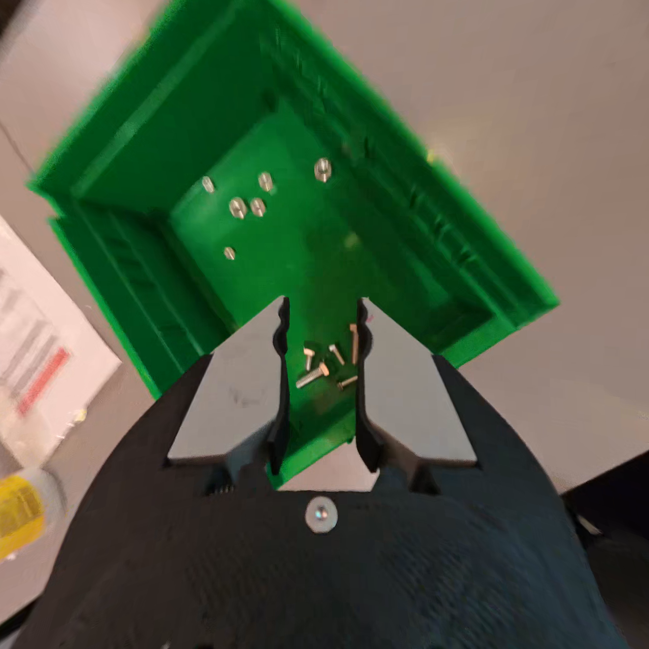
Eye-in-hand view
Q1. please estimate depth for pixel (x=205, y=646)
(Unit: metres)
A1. The depth is 0.037 m.

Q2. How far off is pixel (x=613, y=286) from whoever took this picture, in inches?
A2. Looks like 7.9 in.

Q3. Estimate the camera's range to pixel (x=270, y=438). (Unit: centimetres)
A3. The camera is 7.0 cm from pixel (x=270, y=438).

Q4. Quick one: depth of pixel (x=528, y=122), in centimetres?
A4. It's 21.2 cm away.

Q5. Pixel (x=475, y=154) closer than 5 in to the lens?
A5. no

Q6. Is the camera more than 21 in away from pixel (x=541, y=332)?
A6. no

